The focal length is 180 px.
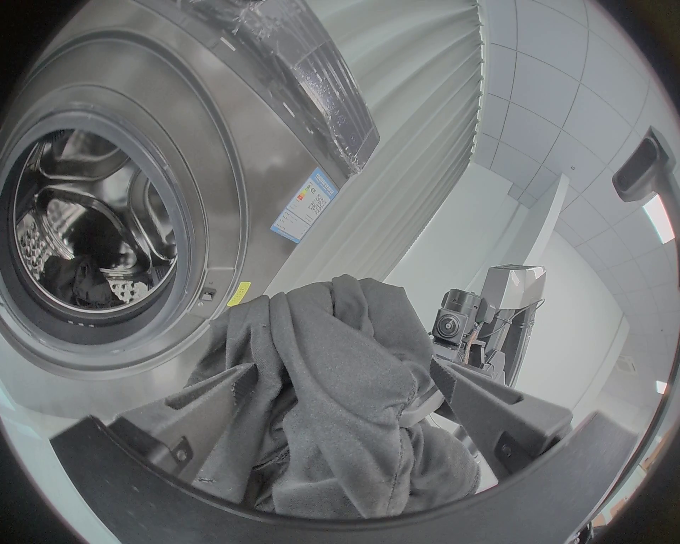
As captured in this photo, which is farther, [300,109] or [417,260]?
[417,260]

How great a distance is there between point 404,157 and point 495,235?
6.038 feet

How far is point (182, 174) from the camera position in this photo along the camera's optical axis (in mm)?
137

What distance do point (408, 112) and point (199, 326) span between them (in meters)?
1.282

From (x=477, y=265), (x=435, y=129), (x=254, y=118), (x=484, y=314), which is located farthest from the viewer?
(x=477, y=265)

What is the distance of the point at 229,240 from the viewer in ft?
0.719

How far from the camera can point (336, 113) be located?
7.45 inches

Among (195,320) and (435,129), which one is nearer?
(195,320)

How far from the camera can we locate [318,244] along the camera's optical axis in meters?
1.048

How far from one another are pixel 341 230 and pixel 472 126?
2.009m

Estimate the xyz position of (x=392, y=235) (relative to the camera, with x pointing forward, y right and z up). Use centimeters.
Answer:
(169.1, 50.2, 33.8)

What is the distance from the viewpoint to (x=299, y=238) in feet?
0.981

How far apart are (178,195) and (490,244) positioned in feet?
9.114

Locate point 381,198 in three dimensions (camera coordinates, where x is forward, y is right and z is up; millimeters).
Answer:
(1186, 286, 493)

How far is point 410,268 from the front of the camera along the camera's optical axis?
2277mm

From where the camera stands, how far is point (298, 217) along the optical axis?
0.271 metres

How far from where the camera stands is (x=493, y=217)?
1939 mm

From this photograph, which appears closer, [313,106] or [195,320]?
[313,106]

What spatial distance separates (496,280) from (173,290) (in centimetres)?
46.9

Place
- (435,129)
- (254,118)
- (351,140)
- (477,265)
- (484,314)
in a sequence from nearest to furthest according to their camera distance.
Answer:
(254,118)
(484,314)
(351,140)
(435,129)
(477,265)

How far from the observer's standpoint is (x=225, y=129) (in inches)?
5.26

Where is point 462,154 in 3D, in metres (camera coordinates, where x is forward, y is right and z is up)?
(1.702, 1.466, 1.383)

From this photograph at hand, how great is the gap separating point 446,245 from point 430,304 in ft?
2.529
